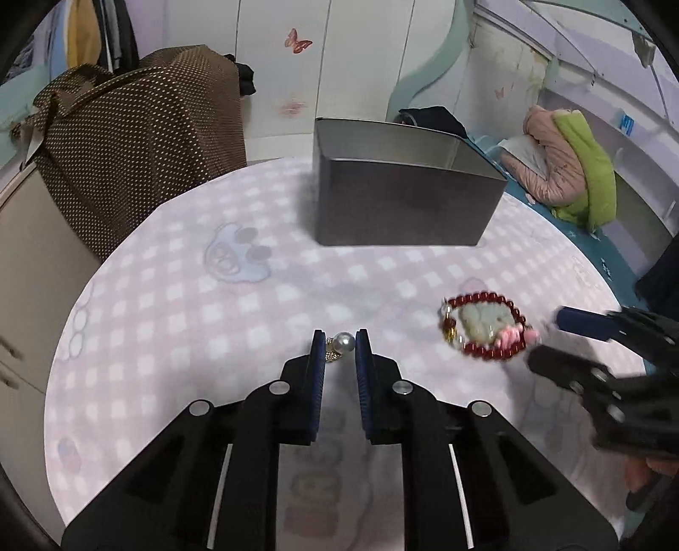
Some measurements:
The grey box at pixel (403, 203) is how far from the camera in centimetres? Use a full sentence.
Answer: From the viewpoint of this photo, the grey box at pixel (403, 203) is 16.6 centimeters away.
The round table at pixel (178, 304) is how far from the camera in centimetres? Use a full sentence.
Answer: From the viewpoint of this photo, the round table at pixel (178, 304) is 14.2 centimeters away.
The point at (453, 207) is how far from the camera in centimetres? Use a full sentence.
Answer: From the viewpoint of this photo, the point at (453, 207) is 17.3 centimeters away.
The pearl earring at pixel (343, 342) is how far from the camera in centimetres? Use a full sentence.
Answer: From the viewpoint of this photo, the pearl earring at pixel (343, 342) is 12.9 centimeters away.
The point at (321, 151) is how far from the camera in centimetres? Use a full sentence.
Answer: From the viewpoint of this photo, the point at (321, 151) is 14.4 centimeters away.
